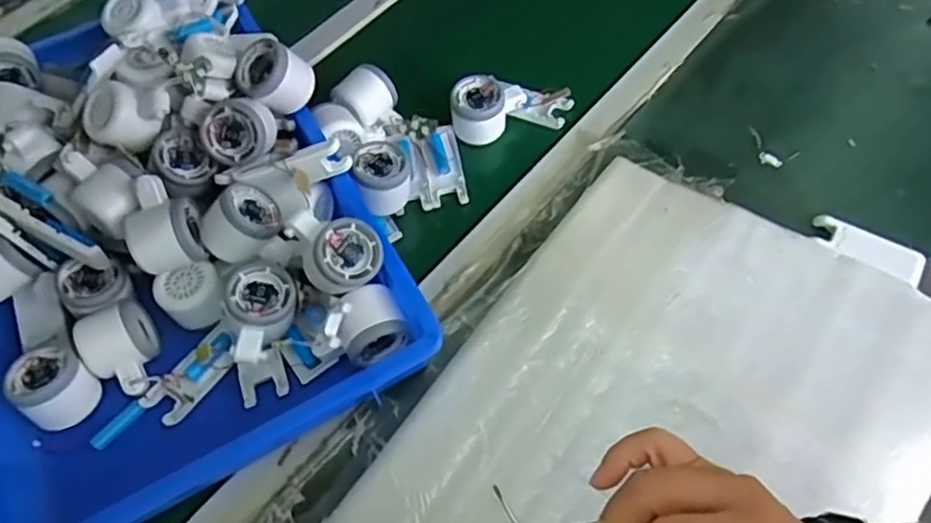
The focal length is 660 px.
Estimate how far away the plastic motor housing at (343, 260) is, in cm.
57.1
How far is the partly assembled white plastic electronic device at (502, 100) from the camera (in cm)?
72.8
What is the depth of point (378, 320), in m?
0.554
